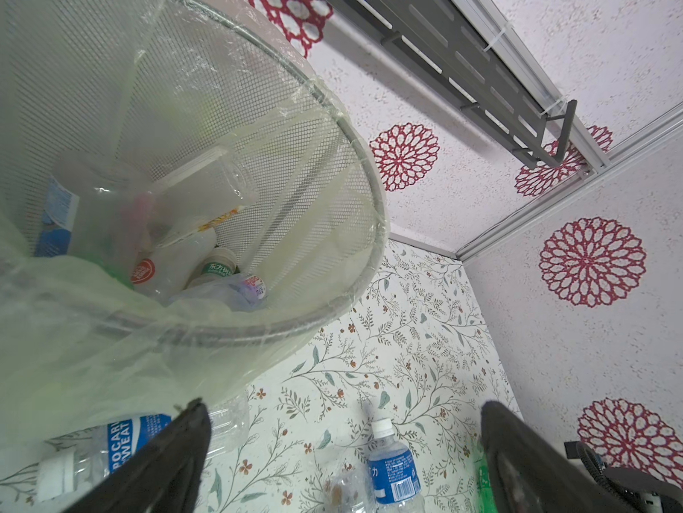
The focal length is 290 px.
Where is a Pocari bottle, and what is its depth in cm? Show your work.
Location: (394, 476)
Edges: (370, 471), (414, 463)
Apparent size = √((414 - 370)² + (471 - 463)²) = 45 px
Real size ≈ 5.9 cm
Depth = focal length · real size / apparent size = 290 · 5.9 / 45 = 38.0 cm
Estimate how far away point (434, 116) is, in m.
0.524
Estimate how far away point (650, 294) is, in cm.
59.5
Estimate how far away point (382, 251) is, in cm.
20.7
